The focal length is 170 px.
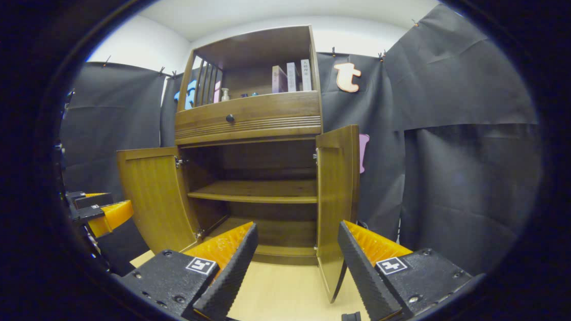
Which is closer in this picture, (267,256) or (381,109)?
(267,256)

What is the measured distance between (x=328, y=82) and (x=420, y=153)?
80.4 cm

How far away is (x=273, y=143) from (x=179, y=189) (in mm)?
547

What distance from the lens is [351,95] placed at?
38.52 inches

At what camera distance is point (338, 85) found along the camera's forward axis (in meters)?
0.979

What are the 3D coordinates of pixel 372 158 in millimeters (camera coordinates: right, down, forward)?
(594, -18, 997)

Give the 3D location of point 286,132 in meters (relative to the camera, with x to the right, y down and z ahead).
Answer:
(0.003, -0.095, 0.484)

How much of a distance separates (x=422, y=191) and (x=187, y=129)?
1.206 m

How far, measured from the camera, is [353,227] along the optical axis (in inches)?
4.95

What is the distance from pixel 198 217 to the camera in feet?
2.198

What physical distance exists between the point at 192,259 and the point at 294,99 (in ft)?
1.656

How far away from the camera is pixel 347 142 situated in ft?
0.678

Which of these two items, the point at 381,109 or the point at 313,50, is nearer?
the point at 313,50

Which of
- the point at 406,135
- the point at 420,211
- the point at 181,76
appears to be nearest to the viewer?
the point at 420,211

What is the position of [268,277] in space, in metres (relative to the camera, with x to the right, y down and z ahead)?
(-0.079, 0.543, 0.495)

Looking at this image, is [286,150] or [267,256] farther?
[286,150]

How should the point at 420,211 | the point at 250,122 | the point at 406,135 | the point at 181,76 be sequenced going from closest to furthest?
the point at 250,122
the point at 420,211
the point at 406,135
the point at 181,76

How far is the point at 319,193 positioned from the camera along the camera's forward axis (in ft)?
1.532

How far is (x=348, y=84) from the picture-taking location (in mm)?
967

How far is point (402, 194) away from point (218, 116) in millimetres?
1247

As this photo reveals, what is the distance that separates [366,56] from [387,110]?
0.556 m

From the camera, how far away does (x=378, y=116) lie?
97.4 centimetres

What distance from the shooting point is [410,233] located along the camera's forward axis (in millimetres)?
721
